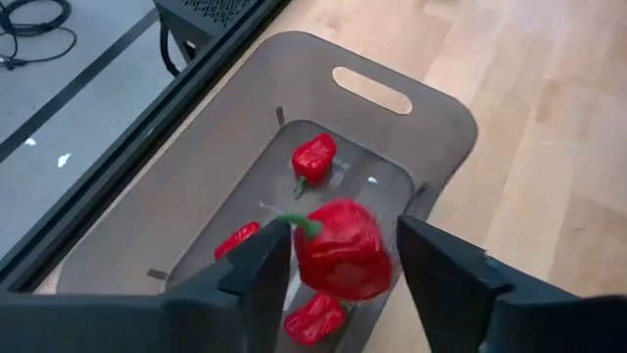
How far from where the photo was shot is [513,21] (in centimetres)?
31.2

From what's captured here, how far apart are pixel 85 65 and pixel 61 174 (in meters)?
0.54

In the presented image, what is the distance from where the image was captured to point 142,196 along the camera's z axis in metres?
0.16

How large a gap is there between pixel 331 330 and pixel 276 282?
0.381 feet

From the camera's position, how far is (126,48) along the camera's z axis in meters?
1.44

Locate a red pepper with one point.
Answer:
(338, 249)

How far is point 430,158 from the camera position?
0.686ft

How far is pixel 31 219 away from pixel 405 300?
1411mm

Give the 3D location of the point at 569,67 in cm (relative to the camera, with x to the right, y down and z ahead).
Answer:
(23.3, -10.3, 28.9)

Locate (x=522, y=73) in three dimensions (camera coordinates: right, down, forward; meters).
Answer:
(0.188, -0.097, 0.287)

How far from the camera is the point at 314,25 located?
0.31 metres

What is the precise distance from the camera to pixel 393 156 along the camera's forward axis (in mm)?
242

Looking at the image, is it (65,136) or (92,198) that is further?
(65,136)

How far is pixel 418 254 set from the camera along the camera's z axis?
8.6 cm

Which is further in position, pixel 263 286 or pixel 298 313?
pixel 298 313

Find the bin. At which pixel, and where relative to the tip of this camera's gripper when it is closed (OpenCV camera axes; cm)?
(295, 78), offset (-2.5, -9.1, 11.6)

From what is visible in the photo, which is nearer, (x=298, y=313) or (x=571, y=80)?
(x=298, y=313)

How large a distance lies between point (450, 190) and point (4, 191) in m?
1.56

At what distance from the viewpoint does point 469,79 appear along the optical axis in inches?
11.18
